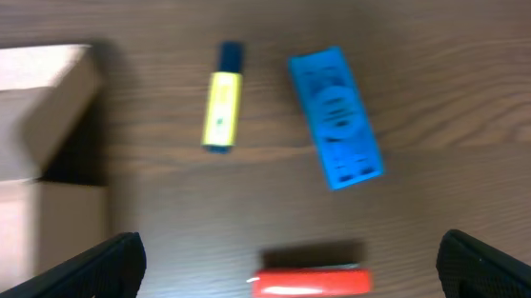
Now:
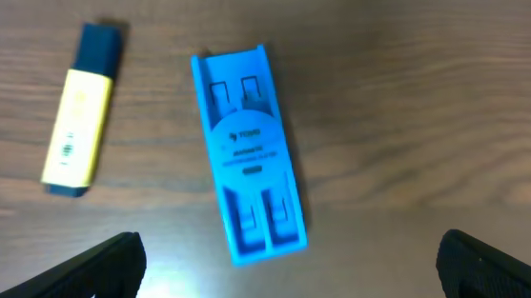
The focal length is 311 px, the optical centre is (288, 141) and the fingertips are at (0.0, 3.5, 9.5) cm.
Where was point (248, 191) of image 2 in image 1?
[340, 138]
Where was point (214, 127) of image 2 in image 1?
[311, 98]
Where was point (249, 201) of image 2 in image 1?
[341, 145]
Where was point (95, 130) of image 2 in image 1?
[235, 109]
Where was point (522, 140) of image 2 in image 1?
[521, 95]
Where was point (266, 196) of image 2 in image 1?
[352, 142]
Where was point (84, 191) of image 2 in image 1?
[229, 150]
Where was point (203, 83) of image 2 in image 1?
[300, 73]
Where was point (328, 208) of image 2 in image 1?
[391, 152]
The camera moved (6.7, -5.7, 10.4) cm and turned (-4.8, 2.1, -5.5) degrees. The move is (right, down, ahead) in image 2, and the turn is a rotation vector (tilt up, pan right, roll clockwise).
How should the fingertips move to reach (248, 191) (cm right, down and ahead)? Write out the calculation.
Same point in image 1: (340, 138)
Lens distortion: small
Without the rotation = (340, 138) rotated by (4.8, -2.1, 5.5) degrees = (330, 116)
Disparity in x = 330 - 248 = 82 px
Pixels from centre = 330 - 288 = 42 px
Depth = (focal length * move right - pixels from centre * move ahead) / disparity = (311 * 6.7 - 42 * 10.4) / 82 = (2083.7 - 436.8) / 82 = 1646.9 / 82 = 20.1 cm
Right of the camera = (x - centre x) * depth / focal length = (248 - 288) * 20.1 / 311 = -2.6 cm
Down from the camera = (y - centre y) * depth / focal length = (191 - 141) * 20.1 / 311 = 3.2 cm
From the fingertips = (right, down, depth) - fingertips = (-2.6, 3.2, 20.1) - (0.0, 3.5, 9.5) = (-2.6, -0.3, 10.6) cm
Would closing now pinch that exact spot? no
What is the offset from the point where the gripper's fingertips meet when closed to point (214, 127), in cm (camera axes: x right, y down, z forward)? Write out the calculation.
Same point in image 1: (311, 98)
Lens distortion: small
Without the rotation = (311, 98) rotated by (4.8, -2.1, 5.5) degrees = (305, 73)
Disparity in x = 305 - 214 = 91 px
Pixels from centre = 305 - 288 = 17 px
Depth = (focal length * move right - pixels from centre * move ahead) / disparity = (311 * 6.7 - 17 * 10.4) / 91 = (2083.7 - 176.8) / 91 = 1906.9 / 91 = 21.0 cm
Right of the camera = (x - centre x) * depth / focal length = (214 - 288) * 21.0 / 311 = -5.0 cm
Down from the camera = (y - centre y) * depth / focal length = (127 - 141) * 21.0 / 311 = -0.9 cm
From the fingertips = (right, down, depth) - fingertips = (-5.0, -0.9, 21.0) - (0.0, 3.5, 9.5) = (-5.0, -4.4, 11.5) cm
Would closing now pinch that exact spot? no
